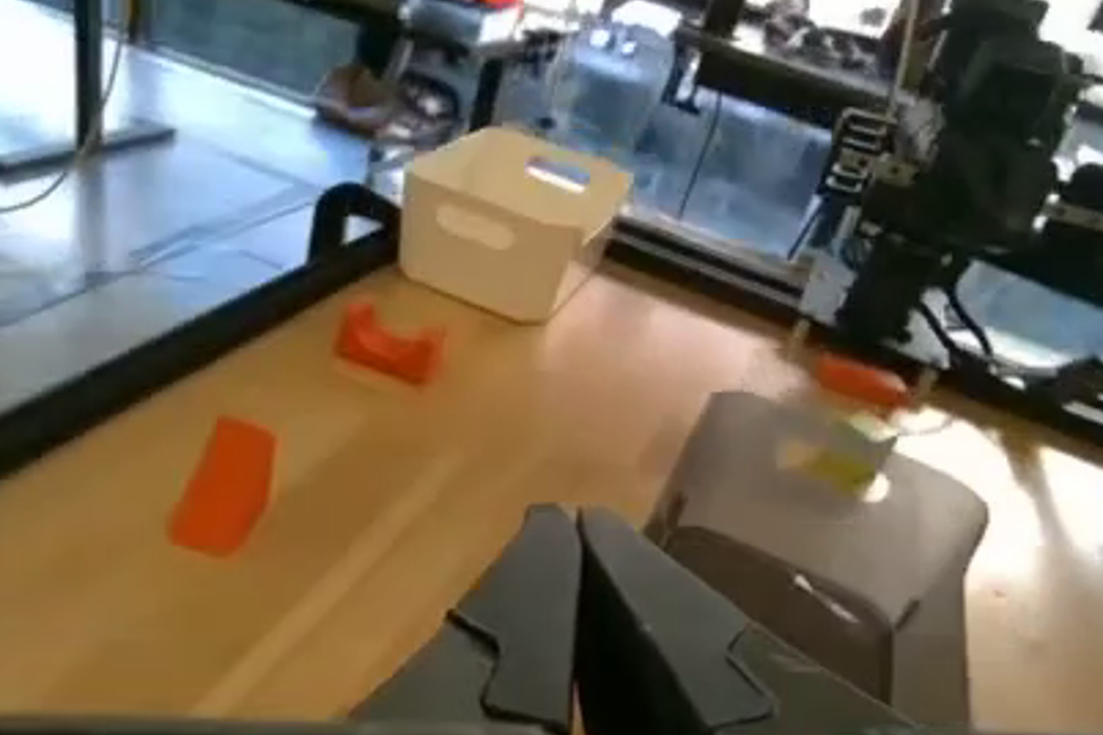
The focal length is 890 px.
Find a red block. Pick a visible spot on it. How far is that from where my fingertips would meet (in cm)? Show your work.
Where the fingertips would meet: pixel (571, 545), depth ≈ 11.0 cm
Red block: pixel (220, 505), depth ≈ 40.2 cm
Forward = object depth - fingertip depth = 40.2 - 11.0 = 29.2 cm
Right of the fingertips ≈ -13.1 cm
Down from the fingertips ≈ 3.3 cm
Distance = √(forward² + right² + down²) = √(29.2² + (-13.1)² + 3.3²) = 32.2 cm
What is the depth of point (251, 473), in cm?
41.2
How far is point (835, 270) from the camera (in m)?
0.791
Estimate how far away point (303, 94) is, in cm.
435.6
